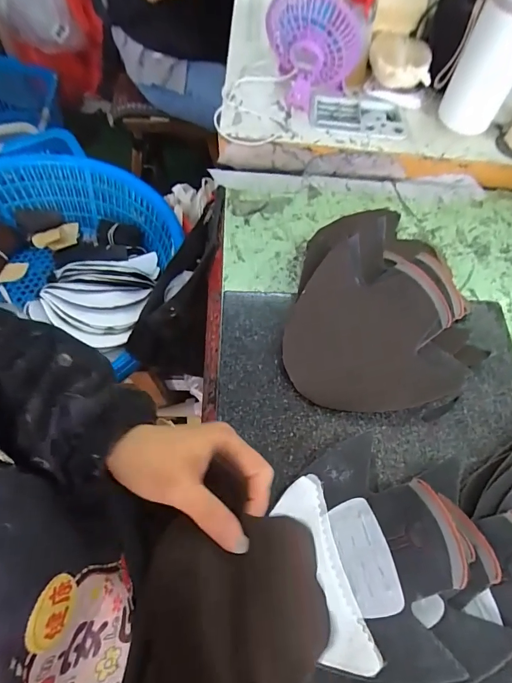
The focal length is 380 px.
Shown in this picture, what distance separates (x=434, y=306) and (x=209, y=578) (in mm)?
321

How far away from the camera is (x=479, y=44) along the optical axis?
1.727ft

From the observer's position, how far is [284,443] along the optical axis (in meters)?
0.357

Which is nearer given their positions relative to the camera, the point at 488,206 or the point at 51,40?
the point at 488,206

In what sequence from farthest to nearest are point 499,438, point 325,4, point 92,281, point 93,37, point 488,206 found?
point 93,37 → point 92,281 → point 488,206 → point 325,4 → point 499,438

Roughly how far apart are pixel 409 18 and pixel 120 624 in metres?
0.826

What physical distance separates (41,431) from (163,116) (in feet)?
3.264

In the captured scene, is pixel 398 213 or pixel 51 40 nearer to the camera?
pixel 398 213

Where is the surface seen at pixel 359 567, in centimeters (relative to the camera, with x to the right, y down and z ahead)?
(8.8, 19.1, 29.2)

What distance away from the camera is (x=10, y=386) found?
27.8cm

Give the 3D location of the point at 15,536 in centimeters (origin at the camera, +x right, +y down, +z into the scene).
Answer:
(-13.0, 10.8, 20.7)

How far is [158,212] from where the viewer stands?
2.583ft

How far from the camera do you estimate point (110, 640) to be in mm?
261

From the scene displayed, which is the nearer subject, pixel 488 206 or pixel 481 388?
pixel 481 388

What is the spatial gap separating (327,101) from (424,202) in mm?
227

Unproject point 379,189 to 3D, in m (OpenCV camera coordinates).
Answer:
(0.188, -0.224, 0.575)

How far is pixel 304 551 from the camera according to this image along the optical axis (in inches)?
8.76

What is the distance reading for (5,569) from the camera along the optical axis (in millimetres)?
198

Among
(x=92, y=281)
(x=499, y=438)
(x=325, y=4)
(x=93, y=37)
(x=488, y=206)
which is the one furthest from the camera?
(x=93, y=37)

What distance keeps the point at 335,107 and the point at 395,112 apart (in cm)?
9.6

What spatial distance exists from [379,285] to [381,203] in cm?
21.0

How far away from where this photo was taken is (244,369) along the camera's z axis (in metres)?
0.395

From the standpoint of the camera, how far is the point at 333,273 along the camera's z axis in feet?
1.364
